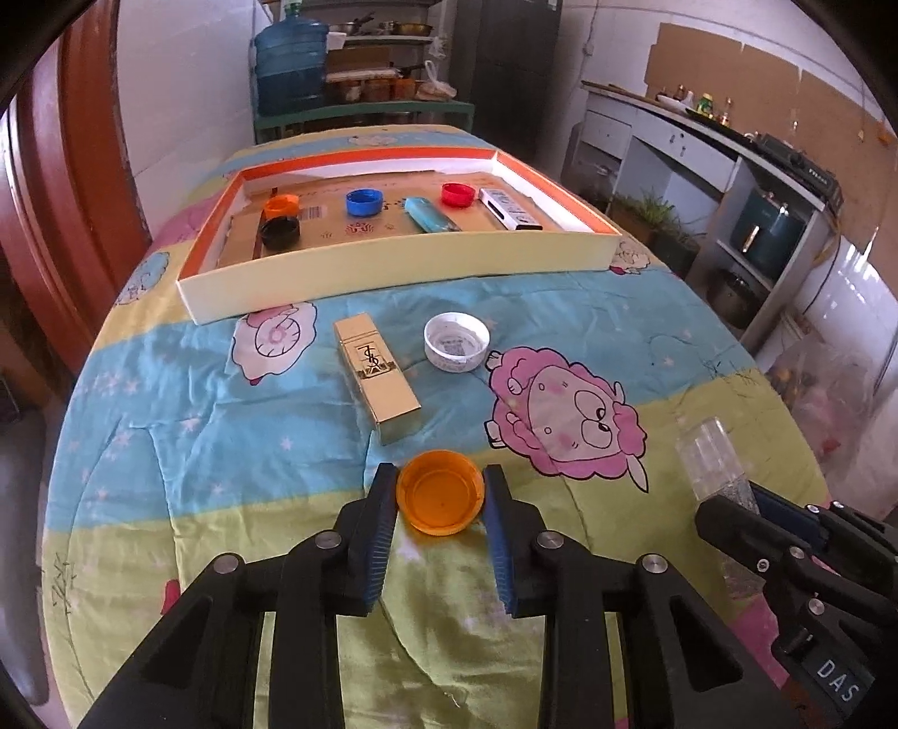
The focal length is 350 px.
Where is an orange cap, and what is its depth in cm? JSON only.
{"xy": [279, 206], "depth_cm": 24.2}
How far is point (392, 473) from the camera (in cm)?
11.2
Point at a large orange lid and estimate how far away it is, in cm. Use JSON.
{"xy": [441, 489], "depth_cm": 11.7}
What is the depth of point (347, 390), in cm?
15.0
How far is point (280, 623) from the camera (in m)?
0.049
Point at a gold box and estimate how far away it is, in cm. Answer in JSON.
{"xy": [388, 396], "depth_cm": 13.2}
